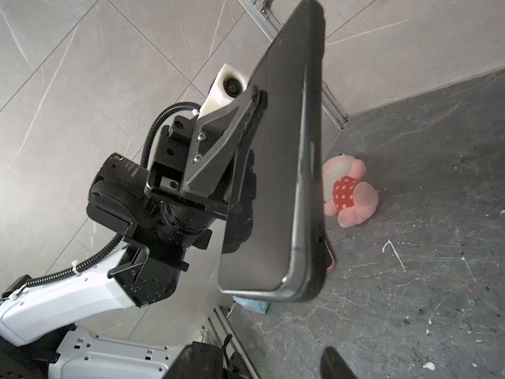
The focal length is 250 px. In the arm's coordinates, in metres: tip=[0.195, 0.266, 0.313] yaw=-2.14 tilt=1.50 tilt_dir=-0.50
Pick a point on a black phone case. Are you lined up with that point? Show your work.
Black phone case: at (313, 152)
Spot straight below the gripper: below the image
Offset right in the image ≈ 0.057 m
Offset up in the image ≈ 0.043 m
Image right, in the arm's axes = (cos(yaw), sin(yaw)) = (cos(-2.14), sin(-2.14)) = (-0.539, -0.842)
Image up, in the arm's axes = (-sin(yaw), cos(yaw)) = (0.842, -0.539)
Move = offset right * image right + offset up * image up = 0.057 * (-0.539, -0.842) + 0.043 * (0.842, -0.539) = (0.005, -0.071) m
Goal = tip + move = (0.195, 0.266) + (0.005, -0.071) = (0.200, 0.195) m
Length of the move = sqrt(0.005^2 + (-0.071)^2) = 0.071 m
Lined up (within 0.02 m)? 0.071 >= 0.02, so no
